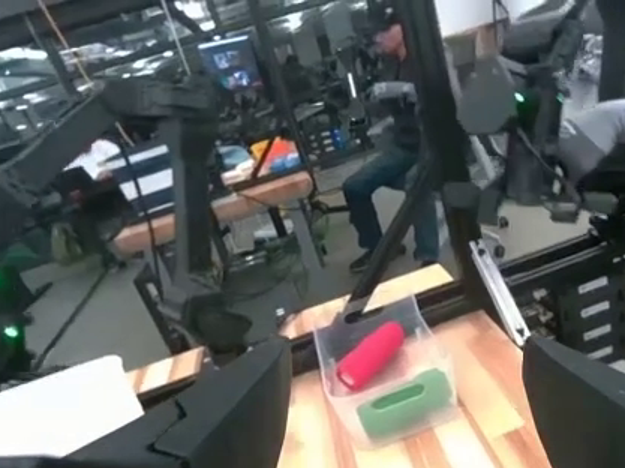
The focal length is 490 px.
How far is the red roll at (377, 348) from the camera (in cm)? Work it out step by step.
Real size ≈ 11.0 cm
Opposite edges: (342, 383), (400, 326)
Apparent size = √((400 - 342)² + (383 - 326)²) = 81 px
Distance = focal length · real size / apparent size = 490 · 11.0 / 81 = 66.5 cm
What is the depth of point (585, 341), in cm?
76.6
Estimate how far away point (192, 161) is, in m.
0.60
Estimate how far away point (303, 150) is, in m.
1.95
